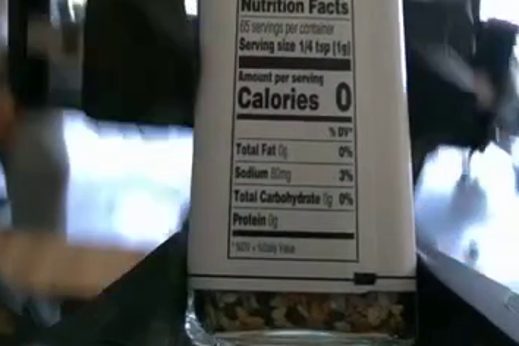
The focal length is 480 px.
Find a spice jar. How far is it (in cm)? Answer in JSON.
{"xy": [302, 225], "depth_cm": 8.4}
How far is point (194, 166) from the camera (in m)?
0.090
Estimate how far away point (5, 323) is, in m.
0.467
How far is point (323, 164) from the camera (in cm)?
8.6
